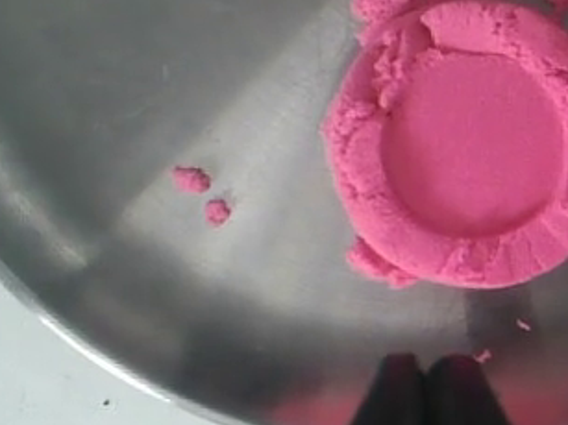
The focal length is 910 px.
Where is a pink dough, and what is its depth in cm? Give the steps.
Location: (469, 141)
Endpoints: (436, 279), (506, 3)
Span in the image = √((506 - 436)² + (279 - 3)²) = 285 px
Real span ≈ 6.0 cm
Depth = focal length × real span / span in the image = 910 × 6.0 / 285 = 19.2 cm
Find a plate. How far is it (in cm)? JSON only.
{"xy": [47, 0], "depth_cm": 21.6}
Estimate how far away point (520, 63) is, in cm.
19.1
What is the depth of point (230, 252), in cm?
22.1
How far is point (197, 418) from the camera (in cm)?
22.9
